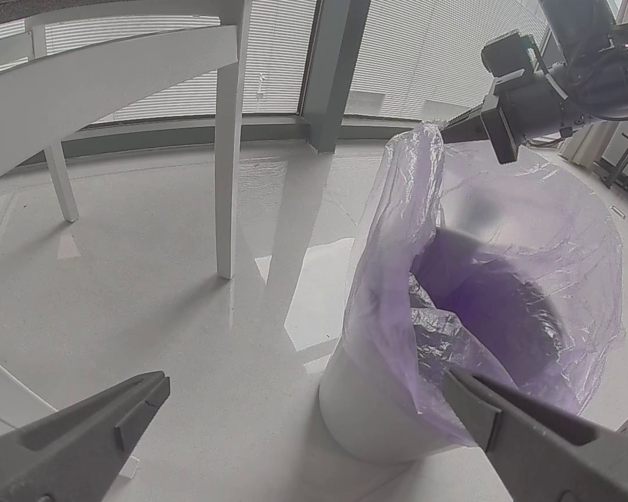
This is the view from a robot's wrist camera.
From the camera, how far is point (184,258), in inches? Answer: 20.4 in
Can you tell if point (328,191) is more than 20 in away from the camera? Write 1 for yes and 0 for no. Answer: 1
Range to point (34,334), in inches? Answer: 13.4 in
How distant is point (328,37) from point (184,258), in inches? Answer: 28.4 in
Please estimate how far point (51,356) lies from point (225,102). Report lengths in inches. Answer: 17.0 in
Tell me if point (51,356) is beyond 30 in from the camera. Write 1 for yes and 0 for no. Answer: 0
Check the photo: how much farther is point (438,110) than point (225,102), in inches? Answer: 36.1 in
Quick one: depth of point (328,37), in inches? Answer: 28.8 in
